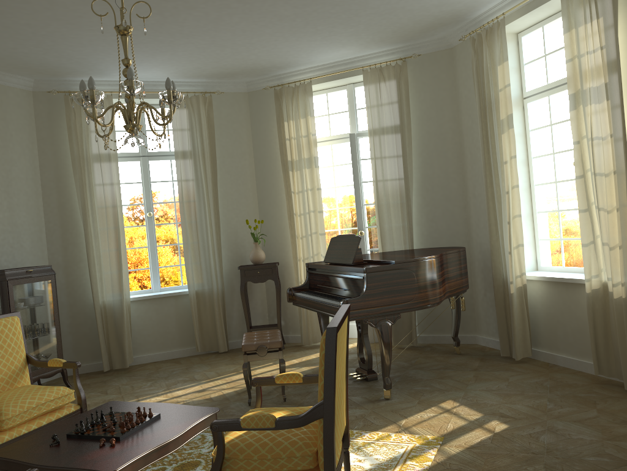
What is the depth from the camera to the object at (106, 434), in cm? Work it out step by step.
Opposite edges: (67, 437), (160, 418)
Physical size across the view ≈ 54.3 cm
Size in pixels = √((160 − 67)² + (437 − 418)²) = 95 px
Focal length ≈ 540 px
Distance from the camera = focal length × physical size / size in pixels = 540 × 54.3 / 95 = 308.7 cm
